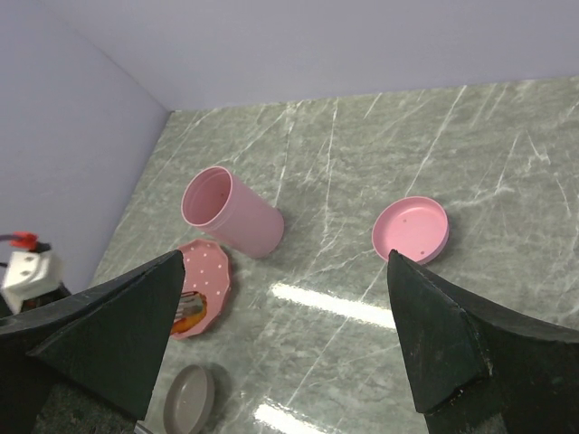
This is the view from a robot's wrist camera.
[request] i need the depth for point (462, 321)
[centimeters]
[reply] 8.1 cm
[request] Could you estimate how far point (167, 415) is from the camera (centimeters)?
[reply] 58.5 cm
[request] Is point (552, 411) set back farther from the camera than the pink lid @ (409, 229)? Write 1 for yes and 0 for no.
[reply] 0
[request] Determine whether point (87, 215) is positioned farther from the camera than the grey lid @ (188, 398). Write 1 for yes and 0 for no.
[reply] 1
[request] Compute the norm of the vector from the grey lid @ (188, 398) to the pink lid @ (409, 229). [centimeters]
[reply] 46.4 cm
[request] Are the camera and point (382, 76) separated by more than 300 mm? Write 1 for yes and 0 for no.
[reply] 1
